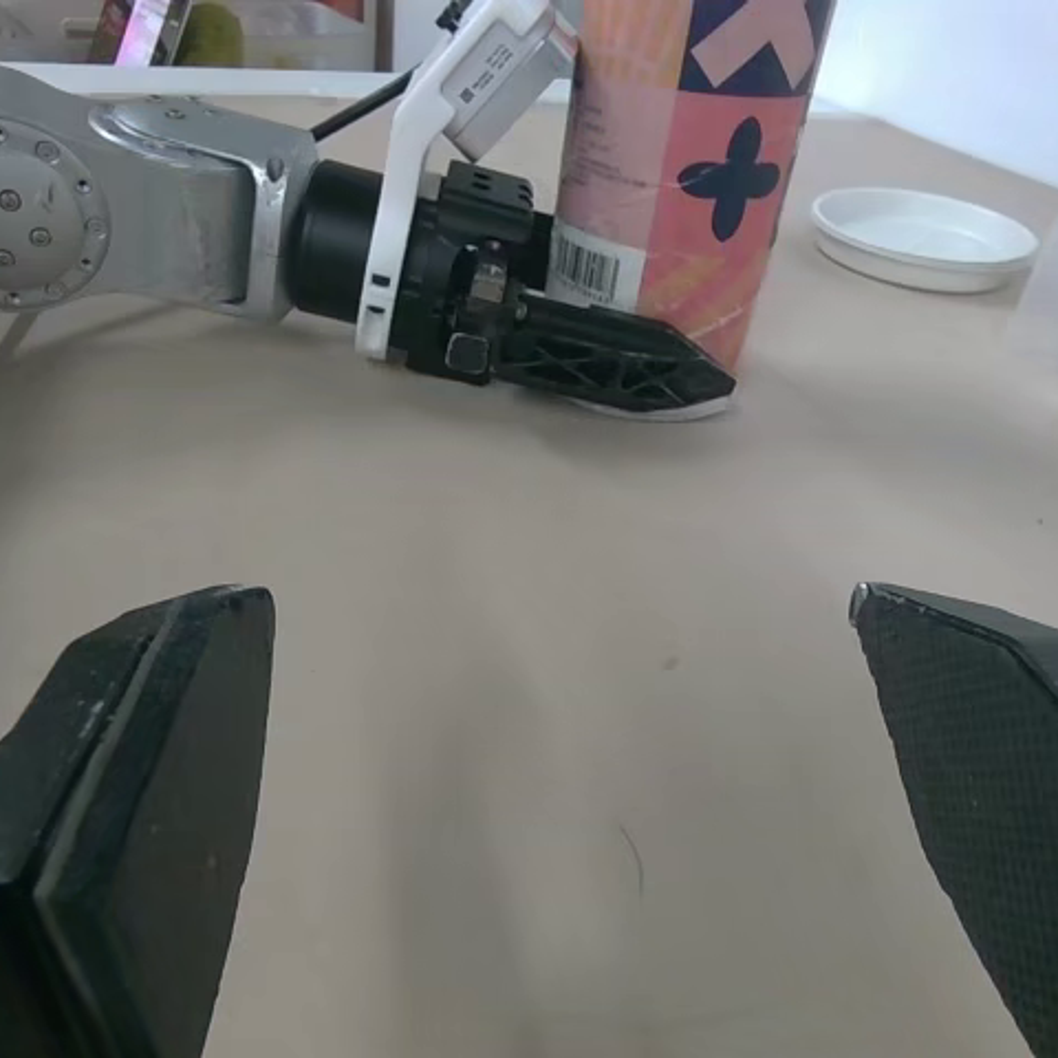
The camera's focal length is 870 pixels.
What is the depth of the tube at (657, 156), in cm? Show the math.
Real size ≈ 6.2 cm
Endpoints: (567, 134), (785, 188)
Apparent size = √((785 − 567)² + (188 − 134)²) = 225 px
Distance from the camera = focal length × real size / apparent size = 870 × 6.2 / 225 = 24.0 cm
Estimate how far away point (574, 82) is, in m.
0.24
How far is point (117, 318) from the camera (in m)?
0.29
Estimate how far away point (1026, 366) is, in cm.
34.7
